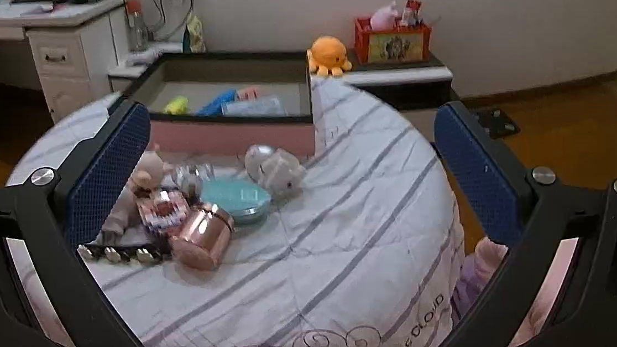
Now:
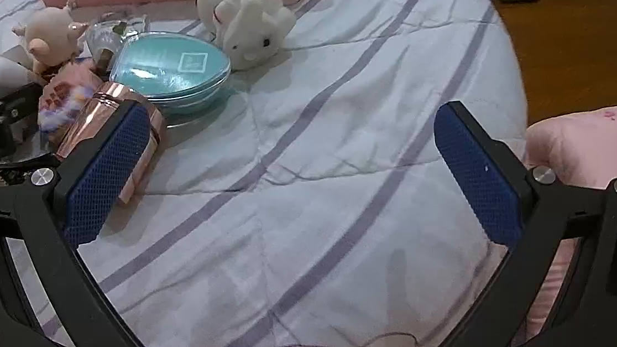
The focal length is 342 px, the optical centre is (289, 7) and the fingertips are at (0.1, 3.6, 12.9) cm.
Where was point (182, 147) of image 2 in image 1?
[243, 239]
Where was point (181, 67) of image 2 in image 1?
[242, 197]
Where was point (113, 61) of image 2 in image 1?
[198, 191]
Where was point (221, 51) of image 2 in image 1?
[264, 189]
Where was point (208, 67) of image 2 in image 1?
[259, 197]
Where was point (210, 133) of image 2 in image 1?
[259, 232]
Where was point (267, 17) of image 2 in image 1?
[291, 171]
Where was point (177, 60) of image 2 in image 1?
[239, 193]
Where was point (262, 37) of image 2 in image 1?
[287, 182]
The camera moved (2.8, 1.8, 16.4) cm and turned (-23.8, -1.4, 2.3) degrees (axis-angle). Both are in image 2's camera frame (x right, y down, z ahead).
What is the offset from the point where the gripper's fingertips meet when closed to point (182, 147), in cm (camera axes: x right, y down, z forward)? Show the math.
Same point in image 1: (243, 239)
Lens distortion: noticeable, but triangulation still works here
Without the rotation = (243, 239) rotated by (23.8, 1.4, -2.3) degrees = (263, 70)
Disparity in x = 263 - 182 = 81 px
Pixels from centre = 263 - 289 = -26 px
Depth = (focal length × move right - pixels from centre × move ahead) / disparity = (342 × 2.8 - (-26) × 16.4) / 81 = (957.6 - (-426.4)) / 81 = 1384 / 81 = 17.1 cm
Right of the camera ≈ -5.9 cm
Down from the camera ≈ 7.7 cm
Offset = (right, down, depth) - fingertips = (-5.9, 7.7, 17.1) - (0.1, 3.6, 12.9) = (-6.0, 4.1, 4.2) cm
Between the fingers? no
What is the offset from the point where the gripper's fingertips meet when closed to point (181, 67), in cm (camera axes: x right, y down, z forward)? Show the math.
Same point in image 1: (242, 197)
Lens distortion: noticeable, but triangulation still works here
Without the rotation = (242, 197) rotated by (23.8, 1.4, -2.3) degrees = (260, 40)
Disparity in x = 260 - 181 = 79 px
Pixels from centre = 260 - 289 = -29 px
Depth = (focal length × move right - pixels from centre × move ahead) / disparity = (342 × 2.8 - (-29) × 16.4) / 79 = (957.6 - (-475.6)) / 79 = 1433.2 / 79 = 18.1 cm
Right of the camera ≈ -6.0 cm
Down from the camera ≈ 3.4 cm
Offset = (right, down, depth) - fingertips = (-6.0, 3.4, 18.1) - (0.1, 3.6, 12.9) = (-6.1, -0.2, 5.2) cm
Between the fingers? no
